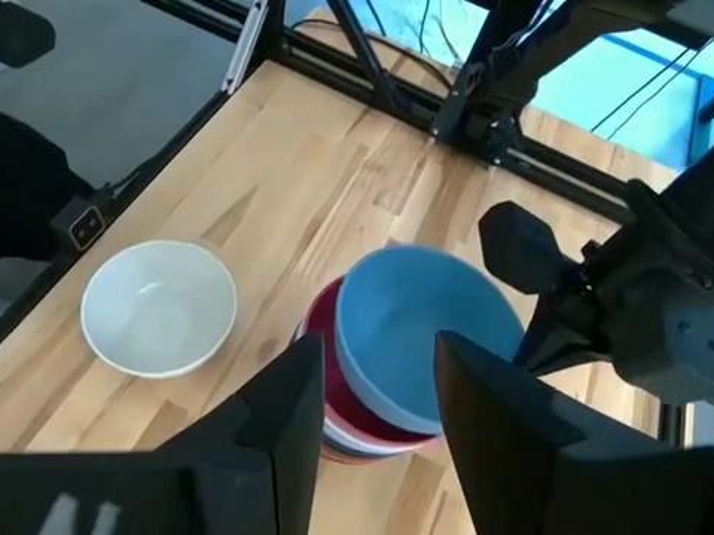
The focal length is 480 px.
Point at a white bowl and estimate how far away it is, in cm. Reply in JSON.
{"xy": [159, 309], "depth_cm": 52.6}
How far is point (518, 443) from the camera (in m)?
0.067
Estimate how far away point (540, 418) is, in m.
0.066
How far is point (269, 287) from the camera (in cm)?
60.0
